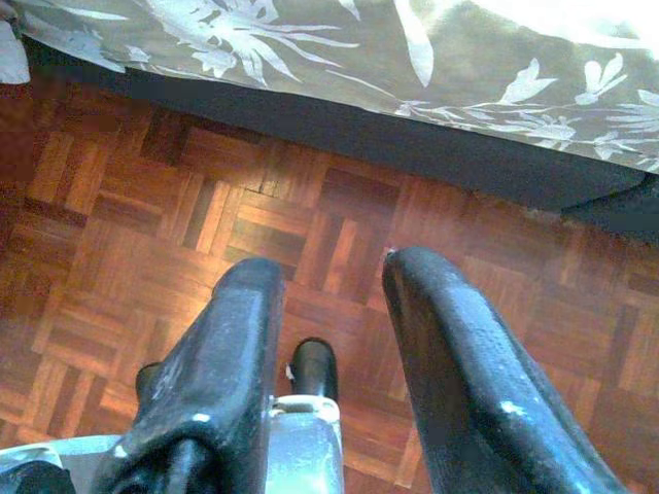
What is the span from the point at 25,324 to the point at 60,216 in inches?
7.62

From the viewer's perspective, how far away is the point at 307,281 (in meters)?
0.688

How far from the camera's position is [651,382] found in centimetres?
66.5

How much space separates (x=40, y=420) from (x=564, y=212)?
0.920m

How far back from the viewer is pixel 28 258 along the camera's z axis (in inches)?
28.27

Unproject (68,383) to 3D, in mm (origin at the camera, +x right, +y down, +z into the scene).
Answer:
(-437, 235, 697)

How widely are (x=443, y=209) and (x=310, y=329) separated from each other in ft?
0.968

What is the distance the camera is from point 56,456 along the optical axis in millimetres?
382

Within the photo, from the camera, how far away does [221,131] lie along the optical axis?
71.0cm

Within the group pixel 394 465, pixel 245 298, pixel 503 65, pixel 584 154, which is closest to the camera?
pixel 245 298

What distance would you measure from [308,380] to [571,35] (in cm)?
50.9

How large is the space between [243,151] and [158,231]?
0.199 metres

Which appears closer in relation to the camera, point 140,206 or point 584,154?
point 584,154

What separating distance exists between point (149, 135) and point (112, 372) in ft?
1.336

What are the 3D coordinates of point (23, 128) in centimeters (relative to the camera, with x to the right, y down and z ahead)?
(-53.9, -20.5, 73.2)

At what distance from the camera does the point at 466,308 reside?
0.068 meters

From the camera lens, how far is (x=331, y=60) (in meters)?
0.379

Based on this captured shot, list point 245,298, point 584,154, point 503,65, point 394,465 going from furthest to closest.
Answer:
point 394,465, point 584,154, point 503,65, point 245,298

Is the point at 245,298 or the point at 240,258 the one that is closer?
the point at 245,298

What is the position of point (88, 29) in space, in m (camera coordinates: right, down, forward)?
(-0.259, -0.232, 0.446)

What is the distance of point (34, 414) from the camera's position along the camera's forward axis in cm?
69.7

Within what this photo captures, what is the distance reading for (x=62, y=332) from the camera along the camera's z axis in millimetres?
704

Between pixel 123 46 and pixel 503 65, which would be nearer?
pixel 503 65
